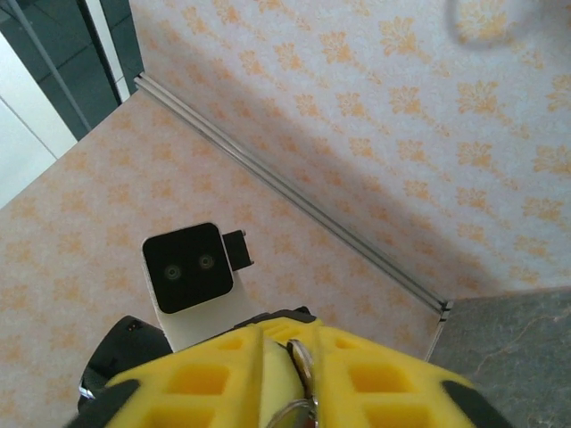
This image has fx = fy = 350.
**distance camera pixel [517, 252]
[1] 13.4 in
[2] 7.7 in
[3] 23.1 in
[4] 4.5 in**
3

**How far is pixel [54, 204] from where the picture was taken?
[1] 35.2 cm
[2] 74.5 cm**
2

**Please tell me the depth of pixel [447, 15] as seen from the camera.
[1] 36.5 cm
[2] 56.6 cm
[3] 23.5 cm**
1

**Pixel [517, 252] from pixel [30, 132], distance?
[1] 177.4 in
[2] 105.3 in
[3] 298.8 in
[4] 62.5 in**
2

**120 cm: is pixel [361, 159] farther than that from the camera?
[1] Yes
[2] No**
2

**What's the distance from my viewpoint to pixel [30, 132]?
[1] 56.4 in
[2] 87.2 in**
2

